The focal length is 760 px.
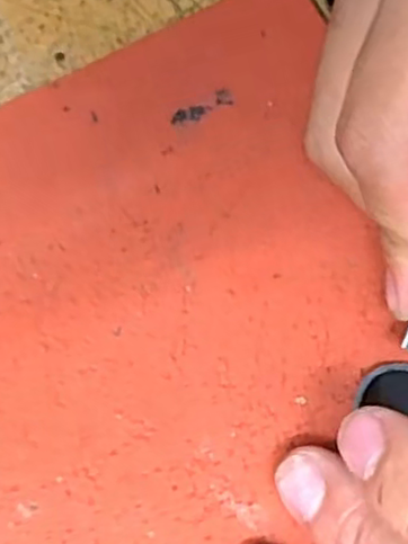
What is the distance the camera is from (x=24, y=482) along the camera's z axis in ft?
0.605

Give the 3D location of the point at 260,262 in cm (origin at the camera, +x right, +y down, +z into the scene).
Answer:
(1.4, -0.3, 19.3)

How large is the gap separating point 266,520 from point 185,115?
104 millimetres

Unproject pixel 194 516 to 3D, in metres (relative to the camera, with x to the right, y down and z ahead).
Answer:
(-0.002, 0.054, 0.179)

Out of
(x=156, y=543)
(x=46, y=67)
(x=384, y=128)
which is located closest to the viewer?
(x=384, y=128)

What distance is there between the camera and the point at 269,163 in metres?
0.199

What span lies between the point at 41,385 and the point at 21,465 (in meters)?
0.018

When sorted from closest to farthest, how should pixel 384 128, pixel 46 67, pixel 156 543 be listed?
pixel 384 128
pixel 156 543
pixel 46 67

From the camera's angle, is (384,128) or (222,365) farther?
(222,365)

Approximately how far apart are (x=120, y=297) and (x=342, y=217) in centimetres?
6.0

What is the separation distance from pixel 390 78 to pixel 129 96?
0.092m

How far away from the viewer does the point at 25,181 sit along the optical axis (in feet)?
0.673

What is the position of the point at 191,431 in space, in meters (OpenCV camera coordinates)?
(-0.003, 0.037, 0.184)

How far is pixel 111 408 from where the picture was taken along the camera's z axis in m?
0.187

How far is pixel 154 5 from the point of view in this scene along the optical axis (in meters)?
0.223

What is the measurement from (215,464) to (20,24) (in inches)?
5.52

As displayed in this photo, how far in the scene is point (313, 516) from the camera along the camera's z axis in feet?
0.538

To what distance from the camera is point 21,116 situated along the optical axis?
8.32 inches

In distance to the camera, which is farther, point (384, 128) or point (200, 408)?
point (200, 408)

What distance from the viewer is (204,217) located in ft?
0.648

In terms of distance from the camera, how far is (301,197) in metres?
0.196

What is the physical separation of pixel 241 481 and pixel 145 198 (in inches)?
2.90
